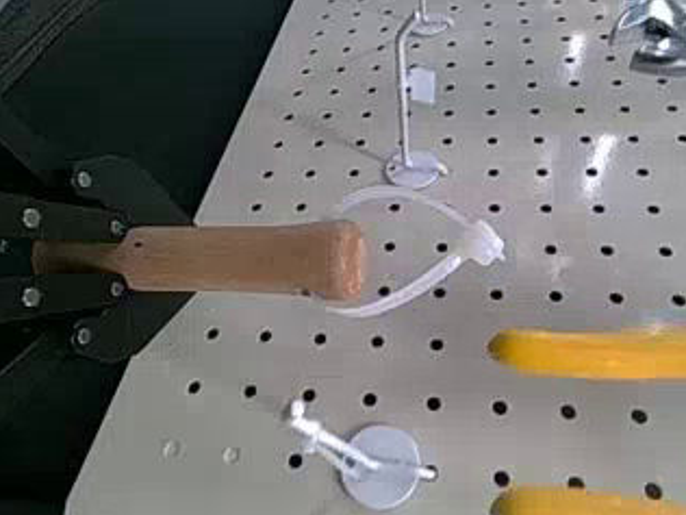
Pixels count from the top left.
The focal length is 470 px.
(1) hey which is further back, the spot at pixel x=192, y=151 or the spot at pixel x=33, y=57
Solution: the spot at pixel x=33, y=57
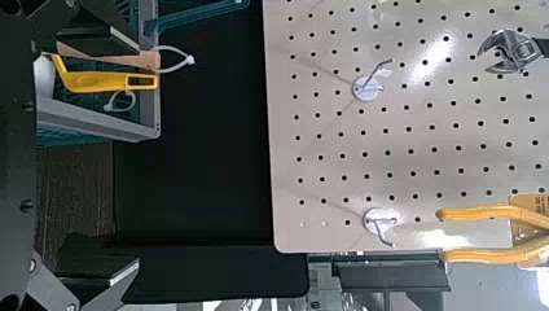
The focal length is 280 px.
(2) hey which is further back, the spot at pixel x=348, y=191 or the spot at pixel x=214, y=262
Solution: the spot at pixel x=214, y=262
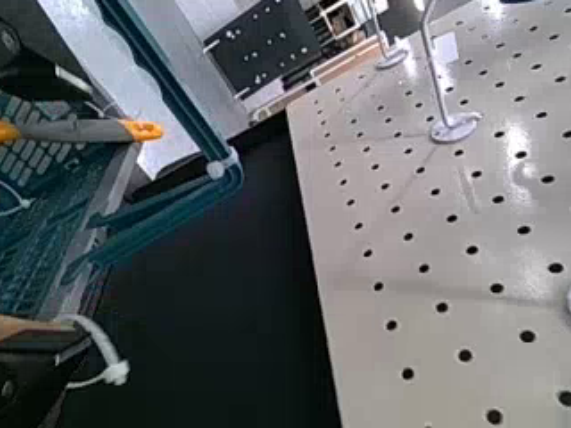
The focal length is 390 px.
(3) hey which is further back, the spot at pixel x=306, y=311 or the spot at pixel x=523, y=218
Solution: the spot at pixel x=306, y=311
